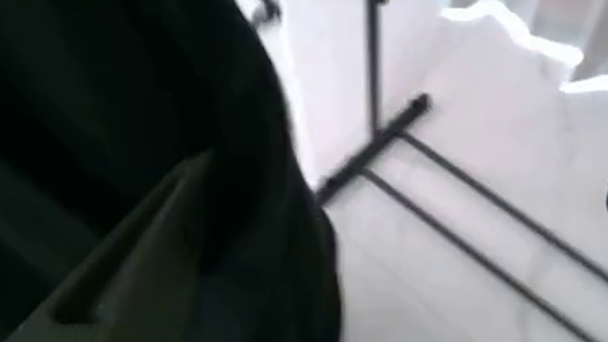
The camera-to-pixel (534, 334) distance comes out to 40 inches.
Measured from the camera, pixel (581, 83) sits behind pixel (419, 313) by 9 inches.
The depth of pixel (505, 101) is 51 inches.
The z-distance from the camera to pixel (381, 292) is 43 inches.
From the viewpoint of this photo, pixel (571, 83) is 51 inches away.
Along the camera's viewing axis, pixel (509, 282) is 42 inches out.
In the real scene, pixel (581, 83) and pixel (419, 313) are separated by 30 inches, point to point.
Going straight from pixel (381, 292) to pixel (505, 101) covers 23 inches.
